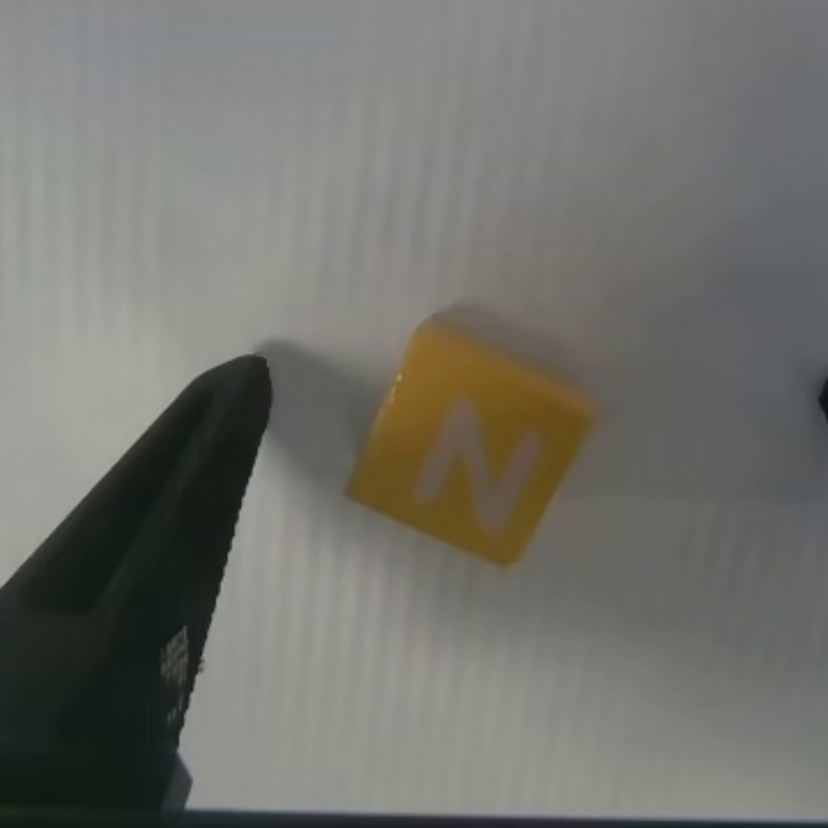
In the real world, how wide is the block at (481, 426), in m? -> I'd put it at 0.029 m.
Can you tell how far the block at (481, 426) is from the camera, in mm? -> 112 mm or so.
